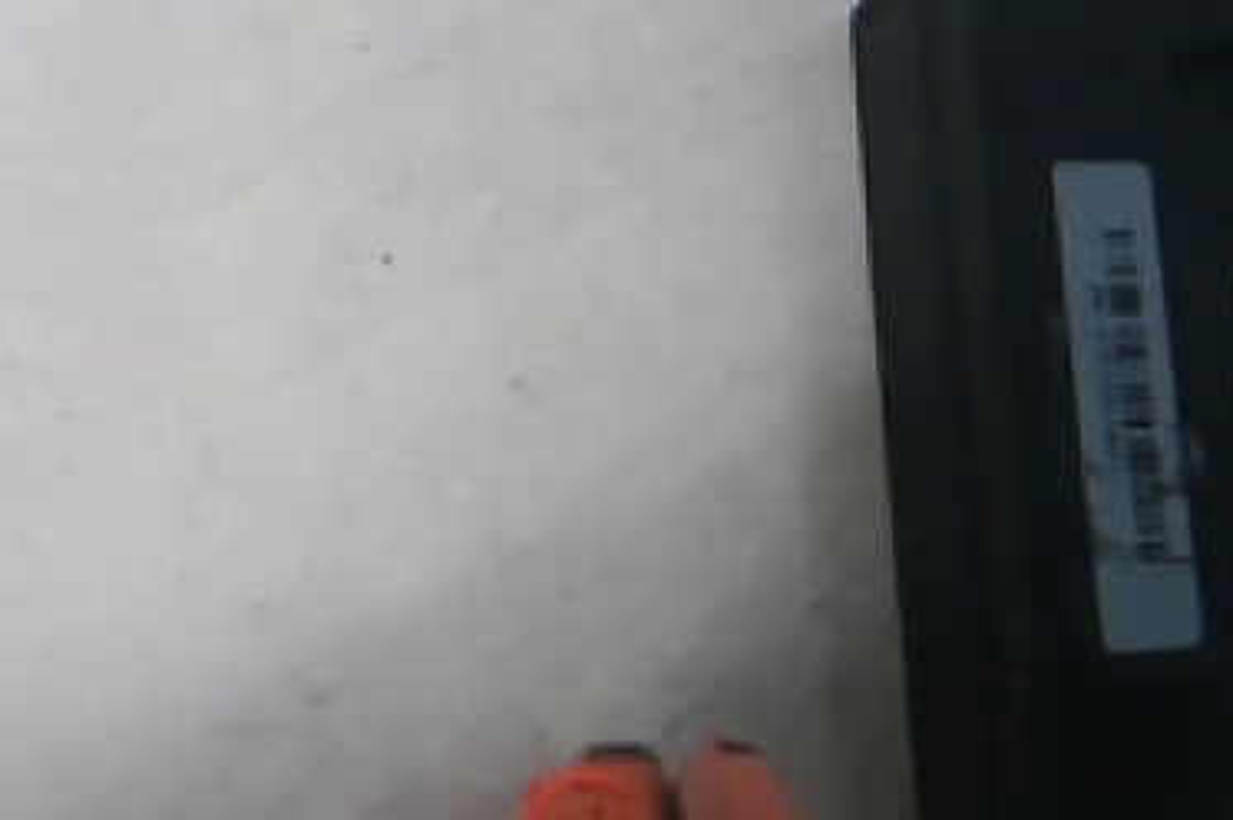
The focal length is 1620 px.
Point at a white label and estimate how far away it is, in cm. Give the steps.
Location: (1148, 600)
Opposite edges: (1101, 162), (1154, 648)
Size in pixels = √((1154 - 1101)² + (648 - 162)²) = 489 px
Real size ≈ 3.9 cm
Distance = focal length · real size / size in pixels = 1620 · 3.9 / 489 = 12.9 cm
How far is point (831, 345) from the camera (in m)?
0.151
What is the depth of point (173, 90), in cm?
13.7
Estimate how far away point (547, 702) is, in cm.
14.0
